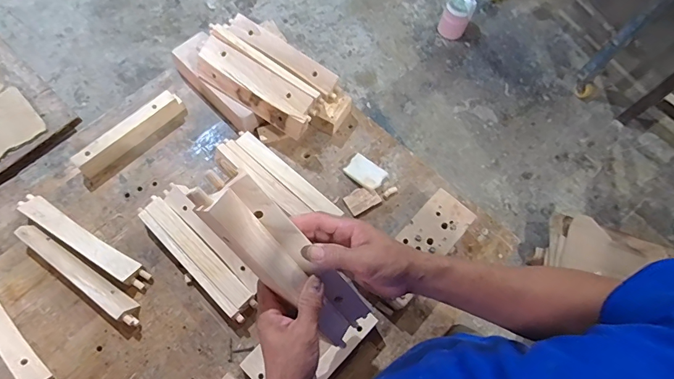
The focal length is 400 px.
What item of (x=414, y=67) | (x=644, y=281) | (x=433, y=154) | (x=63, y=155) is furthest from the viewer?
(x=414, y=67)

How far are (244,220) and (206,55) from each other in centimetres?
48.7

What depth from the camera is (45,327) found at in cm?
63.7

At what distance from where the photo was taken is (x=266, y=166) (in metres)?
0.749

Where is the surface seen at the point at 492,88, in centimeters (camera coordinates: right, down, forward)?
(71.0, -46.3, 191.1)

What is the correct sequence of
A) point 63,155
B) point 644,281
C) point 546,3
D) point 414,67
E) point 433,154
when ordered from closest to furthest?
point 644,281, point 63,155, point 433,154, point 414,67, point 546,3

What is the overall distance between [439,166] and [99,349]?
1426 millimetres

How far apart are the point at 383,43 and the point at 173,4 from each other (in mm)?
1058

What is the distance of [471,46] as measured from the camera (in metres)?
1.993

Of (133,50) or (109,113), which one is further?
(133,50)

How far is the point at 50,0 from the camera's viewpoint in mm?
1908

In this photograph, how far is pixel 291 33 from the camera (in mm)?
1984

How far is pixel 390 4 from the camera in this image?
2.087 meters

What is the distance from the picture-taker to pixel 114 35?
1882 millimetres

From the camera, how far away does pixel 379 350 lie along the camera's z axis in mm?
672

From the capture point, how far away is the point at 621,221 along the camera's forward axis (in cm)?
169.4

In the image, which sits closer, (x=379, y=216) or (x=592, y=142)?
(x=379, y=216)

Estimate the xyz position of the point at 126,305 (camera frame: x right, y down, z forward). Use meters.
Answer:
(-0.355, 0.195, 0.652)

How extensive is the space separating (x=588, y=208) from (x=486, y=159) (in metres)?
0.443

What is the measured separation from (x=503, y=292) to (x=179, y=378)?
19.98 inches

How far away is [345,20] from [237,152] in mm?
1515

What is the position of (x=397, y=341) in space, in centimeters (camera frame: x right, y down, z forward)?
(10.0, 25.5, 67.8)

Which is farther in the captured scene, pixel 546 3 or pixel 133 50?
pixel 546 3
